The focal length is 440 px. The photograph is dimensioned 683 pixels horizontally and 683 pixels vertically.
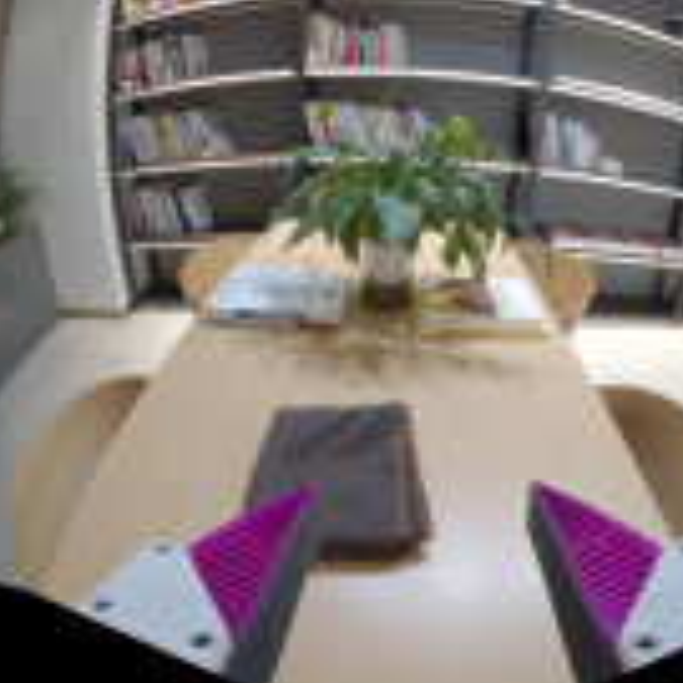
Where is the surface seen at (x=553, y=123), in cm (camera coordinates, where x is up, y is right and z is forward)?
(106.9, 100.2, 179.2)

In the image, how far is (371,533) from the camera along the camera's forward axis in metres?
0.388

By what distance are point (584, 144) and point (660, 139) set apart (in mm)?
566

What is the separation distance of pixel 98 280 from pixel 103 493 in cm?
221.3

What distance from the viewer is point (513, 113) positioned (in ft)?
6.313

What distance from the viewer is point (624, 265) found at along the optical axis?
88.69 inches

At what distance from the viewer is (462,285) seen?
2.657 ft

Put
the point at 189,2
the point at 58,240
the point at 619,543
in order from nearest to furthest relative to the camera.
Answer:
the point at 619,543, the point at 189,2, the point at 58,240

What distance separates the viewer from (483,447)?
516mm

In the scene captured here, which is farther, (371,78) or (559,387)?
(371,78)

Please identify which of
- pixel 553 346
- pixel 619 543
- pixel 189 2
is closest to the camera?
pixel 619 543

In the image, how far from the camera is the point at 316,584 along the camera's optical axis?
37.5 cm

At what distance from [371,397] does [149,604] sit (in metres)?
0.543

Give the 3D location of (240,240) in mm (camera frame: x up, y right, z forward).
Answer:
(293, -307, 1271)

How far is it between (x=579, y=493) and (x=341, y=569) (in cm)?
27.9

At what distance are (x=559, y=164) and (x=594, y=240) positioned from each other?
45.6 centimetres

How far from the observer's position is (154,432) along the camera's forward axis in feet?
1.839

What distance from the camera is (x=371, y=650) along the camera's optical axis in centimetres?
31.3

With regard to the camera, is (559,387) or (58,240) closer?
(559,387)

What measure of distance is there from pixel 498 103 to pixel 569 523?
7.563ft

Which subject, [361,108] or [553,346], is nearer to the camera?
[553,346]

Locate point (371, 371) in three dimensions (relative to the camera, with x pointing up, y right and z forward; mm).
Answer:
(-45, 44, 661)

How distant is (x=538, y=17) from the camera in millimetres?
1450
